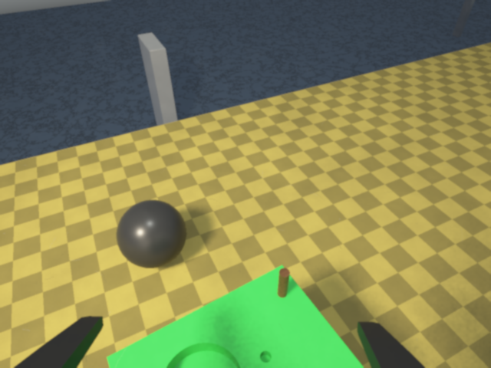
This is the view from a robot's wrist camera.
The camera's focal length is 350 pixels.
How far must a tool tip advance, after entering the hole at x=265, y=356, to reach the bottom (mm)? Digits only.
5

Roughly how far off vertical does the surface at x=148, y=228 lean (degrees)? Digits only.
56

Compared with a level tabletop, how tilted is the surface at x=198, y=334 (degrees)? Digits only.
0

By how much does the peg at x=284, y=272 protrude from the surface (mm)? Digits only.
20

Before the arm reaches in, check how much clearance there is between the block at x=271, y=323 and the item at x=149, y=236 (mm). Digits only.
80

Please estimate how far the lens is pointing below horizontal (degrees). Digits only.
42

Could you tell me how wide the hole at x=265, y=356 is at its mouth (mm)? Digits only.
6

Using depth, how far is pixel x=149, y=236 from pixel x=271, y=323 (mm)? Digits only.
125

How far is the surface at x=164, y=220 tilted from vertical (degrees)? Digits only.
54

